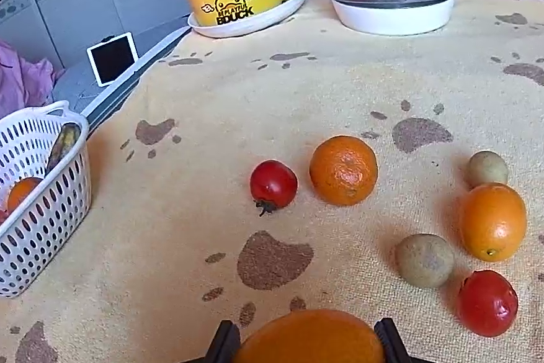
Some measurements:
Looking from the camera, should the label 'the kiwi is on the right of the small tomato at (273, 184)' be rejected?
no
With equal real widths, which would appear wider in the image: the larger tomato at (487, 302) or the small tomato at (273, 184)?
the larger tomato
If you number the objects in this photo along a horizontal line so that the small tomato at (273, 184) gets a smaller number than the kiwi, do you start counting from the right or left?
left
